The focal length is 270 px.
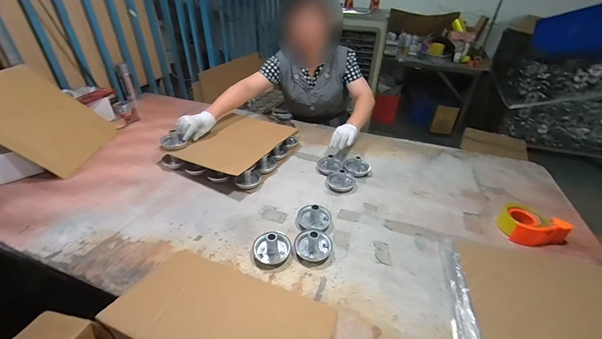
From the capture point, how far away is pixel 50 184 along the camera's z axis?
0.90 meters

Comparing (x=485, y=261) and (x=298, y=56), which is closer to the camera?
(x=485, y=261)

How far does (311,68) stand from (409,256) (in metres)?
0.93

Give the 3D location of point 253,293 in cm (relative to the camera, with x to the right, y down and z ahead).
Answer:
(-10.5, 27.3, 59.1)

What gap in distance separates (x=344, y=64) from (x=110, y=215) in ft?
3.55

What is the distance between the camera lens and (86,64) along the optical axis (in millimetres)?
1375

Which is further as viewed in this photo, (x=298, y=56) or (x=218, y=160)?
(x=298, y=56)

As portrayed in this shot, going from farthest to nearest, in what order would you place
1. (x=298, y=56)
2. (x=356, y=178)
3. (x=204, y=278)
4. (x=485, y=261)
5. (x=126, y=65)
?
(x=126, y=65), (x=298, y=56), (x=356, y=178), (x=485, y=261), (x=204, y=278)

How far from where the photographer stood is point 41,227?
0.73m

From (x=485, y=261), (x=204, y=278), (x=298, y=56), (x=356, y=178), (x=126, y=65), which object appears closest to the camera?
(x=204, y=278)

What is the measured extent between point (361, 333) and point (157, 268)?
1.524 feet

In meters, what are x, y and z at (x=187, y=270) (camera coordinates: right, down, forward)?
(-0.261, 0.234, 0.619)

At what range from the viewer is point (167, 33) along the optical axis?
75.30 inches

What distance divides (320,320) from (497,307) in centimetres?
42.2

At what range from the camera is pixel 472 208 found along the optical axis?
871 mm

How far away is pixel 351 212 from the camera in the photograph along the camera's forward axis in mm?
823

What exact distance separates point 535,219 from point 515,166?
1.386 ft

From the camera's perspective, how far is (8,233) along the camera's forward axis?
70.4 cm

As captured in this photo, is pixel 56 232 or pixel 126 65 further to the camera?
pixel 126 65

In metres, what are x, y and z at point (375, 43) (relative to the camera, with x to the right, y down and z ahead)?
(0.705, -1.202, 2.553)

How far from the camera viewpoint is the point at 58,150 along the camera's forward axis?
986mm

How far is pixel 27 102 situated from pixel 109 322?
98.1cm

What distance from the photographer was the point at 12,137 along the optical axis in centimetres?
88.0
